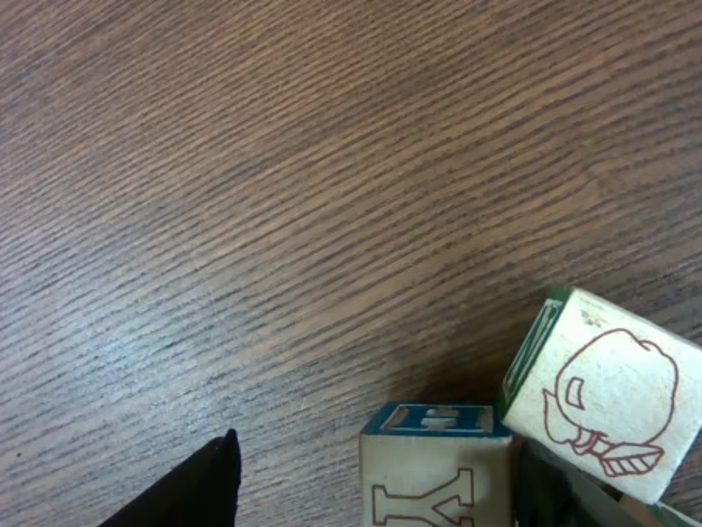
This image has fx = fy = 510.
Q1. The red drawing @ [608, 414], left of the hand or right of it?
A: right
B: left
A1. A

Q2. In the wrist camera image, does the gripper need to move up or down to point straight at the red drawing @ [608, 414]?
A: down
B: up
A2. B

